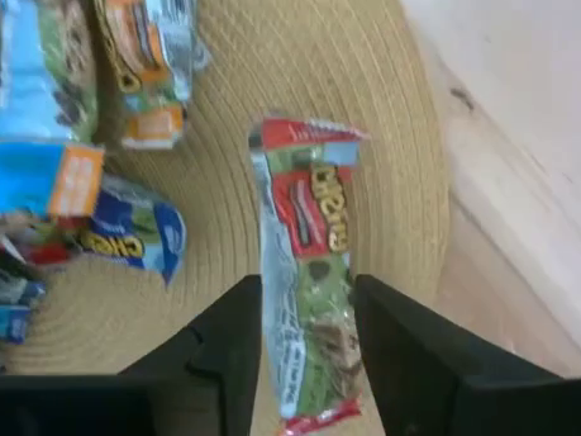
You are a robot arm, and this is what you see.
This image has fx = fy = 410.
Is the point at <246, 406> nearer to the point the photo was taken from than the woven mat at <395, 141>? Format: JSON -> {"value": true}
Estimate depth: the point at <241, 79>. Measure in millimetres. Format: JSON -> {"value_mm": 156}
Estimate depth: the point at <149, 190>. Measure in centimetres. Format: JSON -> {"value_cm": 16.5}
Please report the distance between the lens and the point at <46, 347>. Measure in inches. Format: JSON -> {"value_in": 7.6}
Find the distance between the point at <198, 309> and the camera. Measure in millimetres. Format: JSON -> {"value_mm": 181}
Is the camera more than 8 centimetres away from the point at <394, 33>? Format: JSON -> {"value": true}
